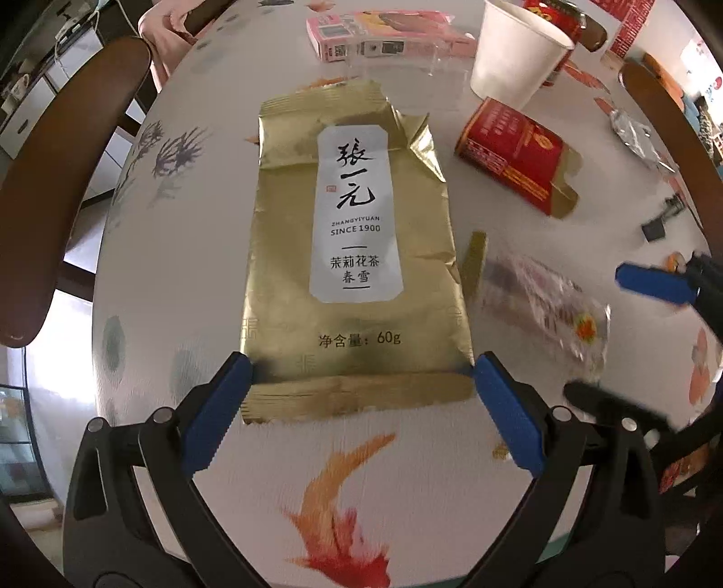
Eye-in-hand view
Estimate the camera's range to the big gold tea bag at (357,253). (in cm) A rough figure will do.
Roughly 12cm from the viewpoint.
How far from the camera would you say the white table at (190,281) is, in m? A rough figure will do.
0.14m from the camera.
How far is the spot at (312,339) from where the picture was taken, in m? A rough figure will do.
The depth is 0.12m.
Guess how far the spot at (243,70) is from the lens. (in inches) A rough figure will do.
It's 7in away.
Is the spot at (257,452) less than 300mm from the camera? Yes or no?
Yes.
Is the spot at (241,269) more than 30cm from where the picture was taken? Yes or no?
No.
